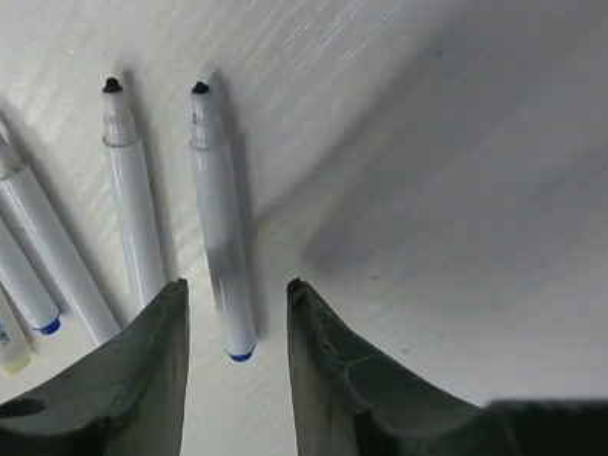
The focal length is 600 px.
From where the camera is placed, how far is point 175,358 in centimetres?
10.6

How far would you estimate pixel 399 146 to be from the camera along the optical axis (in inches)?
4.92

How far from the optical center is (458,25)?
10.7 centimetres

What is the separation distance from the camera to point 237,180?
5.42 inches

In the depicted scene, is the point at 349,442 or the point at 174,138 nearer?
the point at 349,442

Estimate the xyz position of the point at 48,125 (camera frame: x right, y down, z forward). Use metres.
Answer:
(-0.062, -0.025, 0.139)

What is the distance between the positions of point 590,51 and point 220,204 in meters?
0.078

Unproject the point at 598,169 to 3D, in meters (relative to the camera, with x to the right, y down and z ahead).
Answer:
(0.056, -0.011, 0.120)

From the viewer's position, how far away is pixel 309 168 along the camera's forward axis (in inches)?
5.22

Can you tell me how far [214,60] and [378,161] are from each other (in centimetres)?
4.0

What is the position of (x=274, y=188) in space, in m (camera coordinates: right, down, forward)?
(-0.007, -0.009, 0.138)

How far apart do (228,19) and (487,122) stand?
5.4cm

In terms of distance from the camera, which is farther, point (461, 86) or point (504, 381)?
point (504, 381)

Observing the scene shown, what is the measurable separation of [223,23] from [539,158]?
0.067m

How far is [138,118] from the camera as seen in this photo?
13.2 cm

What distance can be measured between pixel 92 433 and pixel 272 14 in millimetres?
83

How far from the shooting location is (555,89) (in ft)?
0.367

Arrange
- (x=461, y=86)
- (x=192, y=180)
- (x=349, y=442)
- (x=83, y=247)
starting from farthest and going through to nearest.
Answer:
(x=83, y=247), (x=192, y=180), (x=461, y=86), (x=349, y=442)

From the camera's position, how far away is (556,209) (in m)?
0.128

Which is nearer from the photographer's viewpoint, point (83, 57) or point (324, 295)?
point (83, 57)

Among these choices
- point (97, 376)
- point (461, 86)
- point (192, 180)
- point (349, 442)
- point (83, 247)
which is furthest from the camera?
point (83, 247)

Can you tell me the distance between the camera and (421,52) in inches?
4.40
